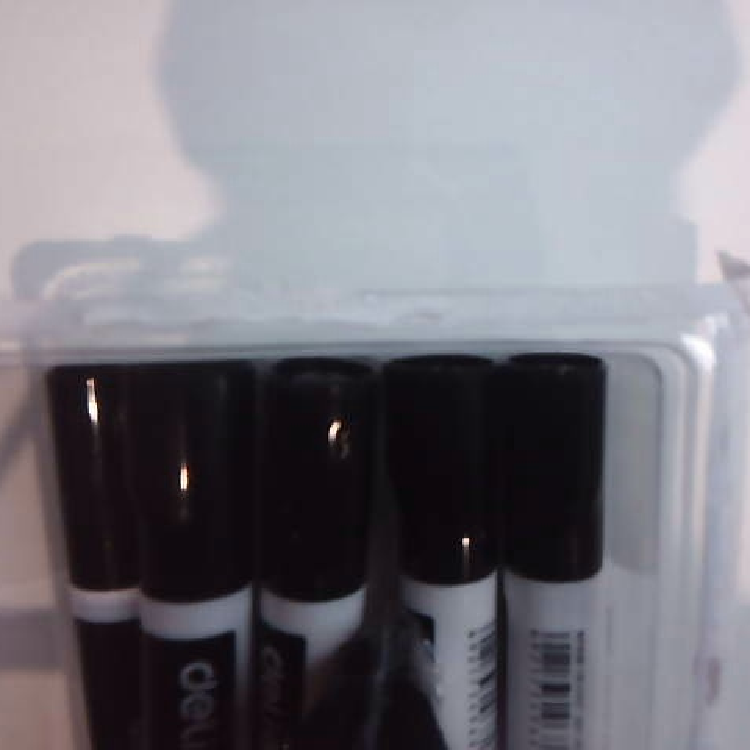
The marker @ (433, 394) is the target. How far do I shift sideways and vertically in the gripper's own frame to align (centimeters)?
0.6 centimeters to the right, 2.7 centimeters up
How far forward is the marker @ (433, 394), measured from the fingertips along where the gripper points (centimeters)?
2.1 centimeters
